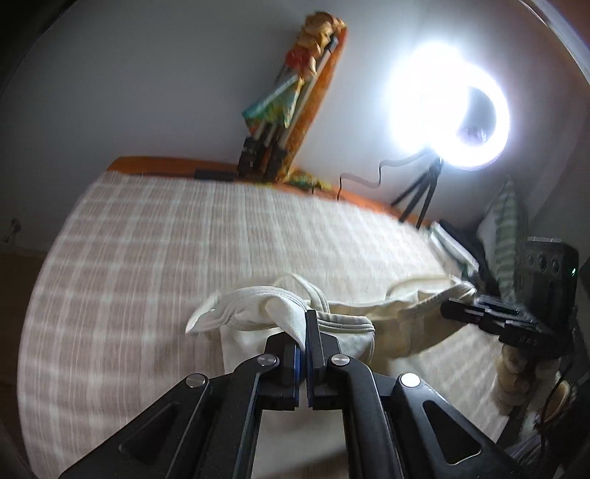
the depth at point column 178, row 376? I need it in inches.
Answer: About 5.7 in.
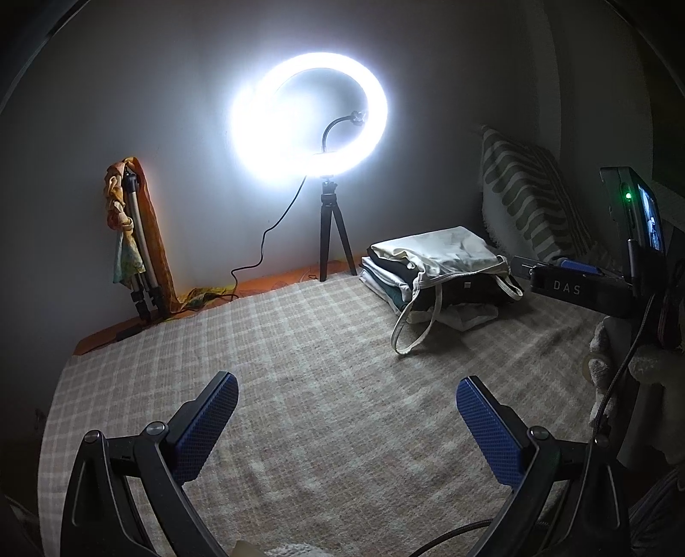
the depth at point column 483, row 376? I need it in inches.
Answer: About 12.3 in.
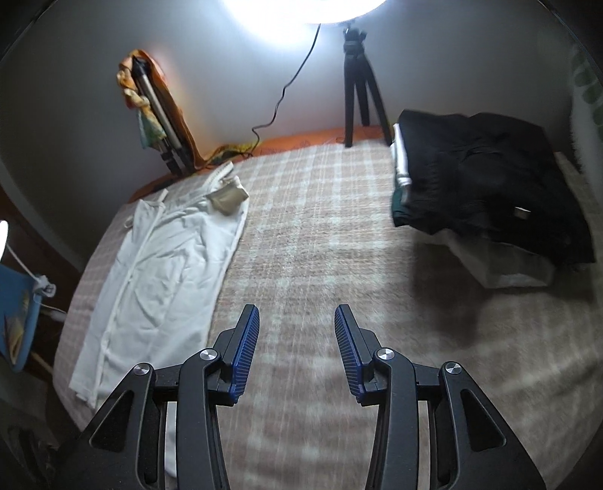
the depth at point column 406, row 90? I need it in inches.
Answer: About 12.8 in.
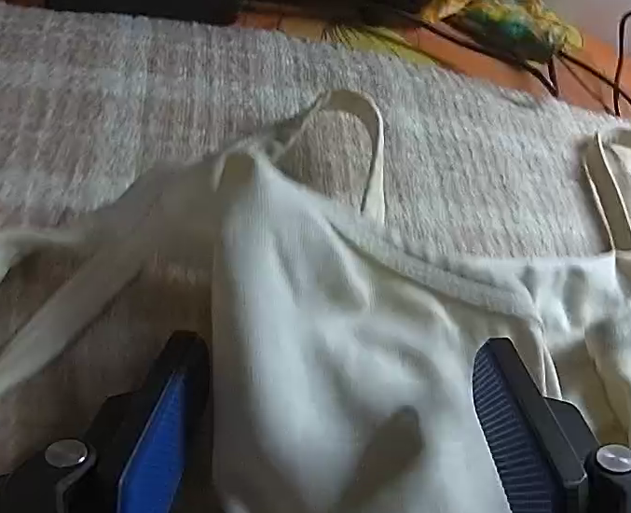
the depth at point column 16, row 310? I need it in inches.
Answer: About 4.5 in.
